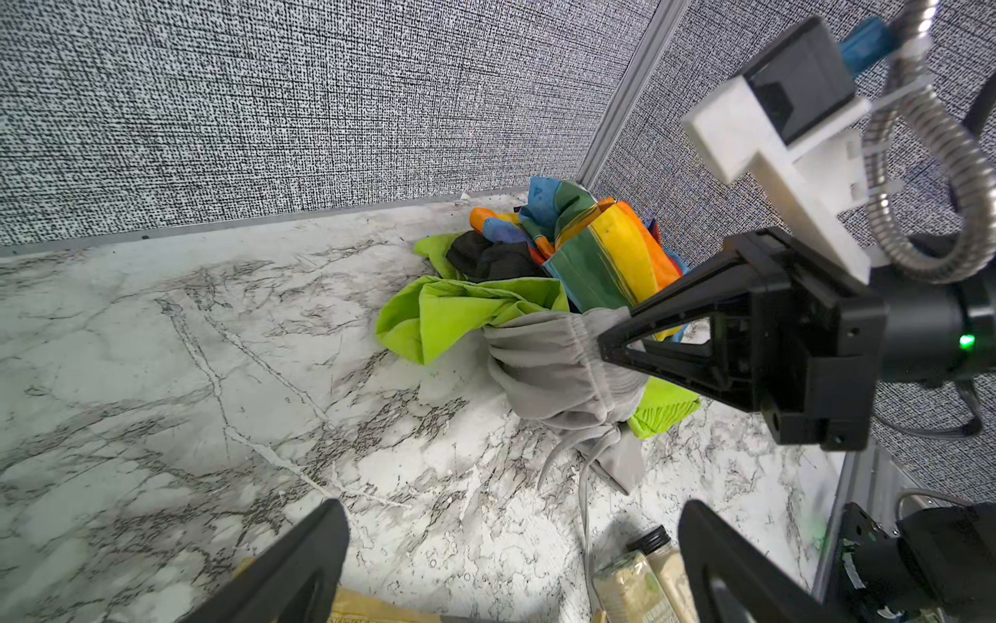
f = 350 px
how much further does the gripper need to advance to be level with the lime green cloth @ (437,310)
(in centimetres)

21.7

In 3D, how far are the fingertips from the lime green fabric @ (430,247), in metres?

0.416

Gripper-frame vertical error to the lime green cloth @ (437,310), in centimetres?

down 4.4

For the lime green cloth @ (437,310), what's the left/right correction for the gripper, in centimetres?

left 6.1

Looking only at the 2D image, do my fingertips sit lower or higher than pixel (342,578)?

higher

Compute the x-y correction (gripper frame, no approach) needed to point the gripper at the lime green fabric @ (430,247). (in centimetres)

left 10.3; down 4.3

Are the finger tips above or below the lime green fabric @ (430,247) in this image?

below

